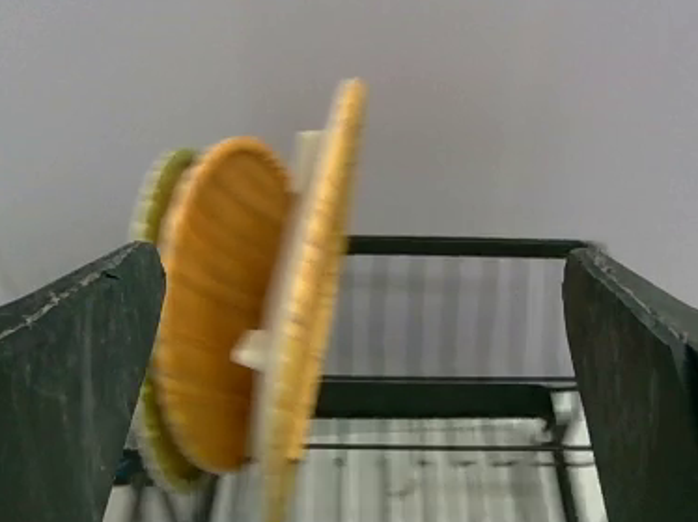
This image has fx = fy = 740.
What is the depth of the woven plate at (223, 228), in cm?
36.3
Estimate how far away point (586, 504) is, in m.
0.60
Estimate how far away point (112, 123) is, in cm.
47.7
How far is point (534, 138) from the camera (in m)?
0.52
